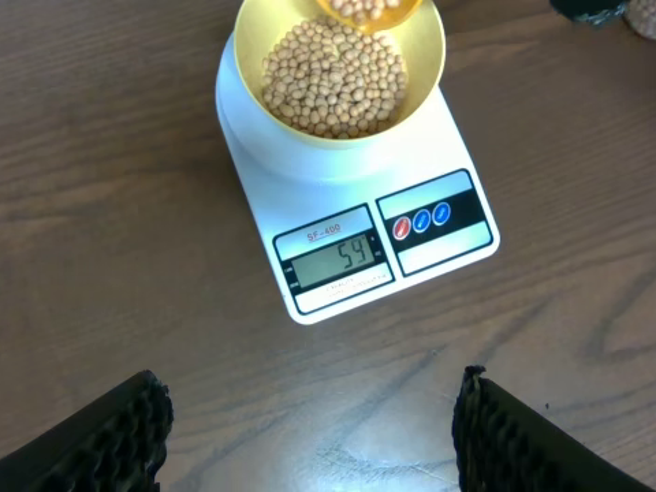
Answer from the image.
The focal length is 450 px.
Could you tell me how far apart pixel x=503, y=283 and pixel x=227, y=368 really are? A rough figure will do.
They're about 8 in apart.

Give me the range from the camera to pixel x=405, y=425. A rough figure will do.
Roughly 12 in from the viewpoint.

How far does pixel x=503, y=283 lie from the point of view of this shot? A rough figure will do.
That's 12 in.

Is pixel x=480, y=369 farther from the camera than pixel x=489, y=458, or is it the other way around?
Pixel x=480, y=369 is further away.

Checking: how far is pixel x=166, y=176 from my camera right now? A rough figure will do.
Looks like 12 in.

